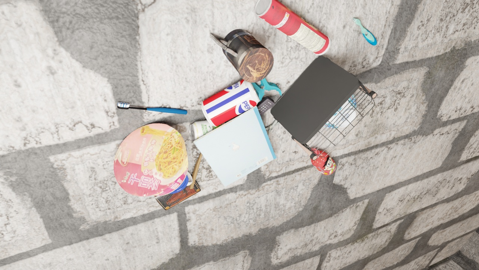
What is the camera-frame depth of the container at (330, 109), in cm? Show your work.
Opposite edges: (351, 74), (294, 139)
True span parallel to the image plane ≈ 23.3 cm
Span in the image = √((351 − 294)² + (139 − 74)²) = 86 px
Focal length ≈ 340 px
Distance = focal length × true span / span in the image = 340 × 23.3 / 86 = 92.1 cm
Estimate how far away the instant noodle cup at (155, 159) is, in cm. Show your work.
Opposite edges: (114, 159), (188, 159)
True span parallel to the image plane ≈ 17.6 cm
Span in the image = 188 − 114 = 74 px
Distance = focal length × true span / span in the image = 340 × 17.6 / 74 = 80.9 cm
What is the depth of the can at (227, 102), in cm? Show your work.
Opposite edges: (204, 116), (254, 89)
True span parallel to the image plane ≈ 13.7 cm
Span in the image = √((254 − 204)² + (116 − 89)²) = 57 px
Distance = focal length × true span / span in the image = 340 × 13.7 / 57 = 81.7 cm
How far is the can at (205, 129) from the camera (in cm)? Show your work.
Opposite edges: (191, 141), (216, 126)
True span parallel to the image plane ≈ 7.5 cm
Span in the image = √((216 − 191)² + (141 − 126)²) = 29 px
Distance = focal length × true span / span in the image = 340 × 7.5 / 29 = 87.9 cm
